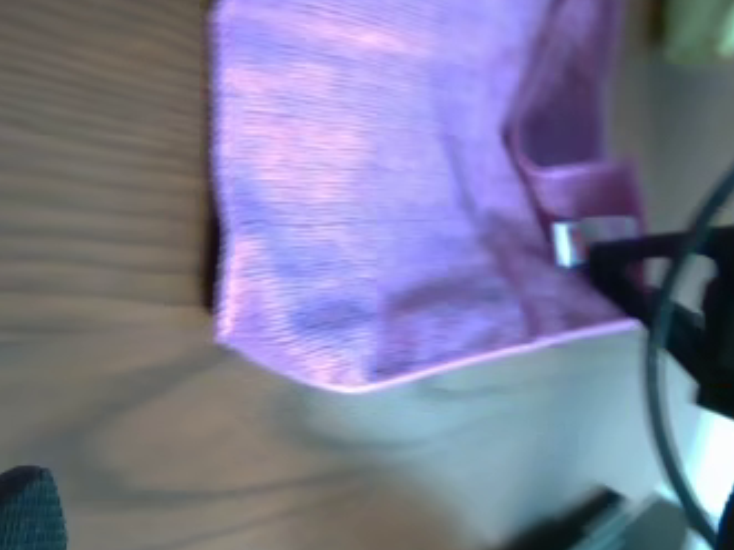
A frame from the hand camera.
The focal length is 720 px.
In which lateral direction, left or right, does the purple cloth at x=418, y=9 sit relative to the gripper?
Right
How much does the wrist need to advance for the fingertips to be even with the purple cloth at x=418, y=9? Round it.
23 centimeters
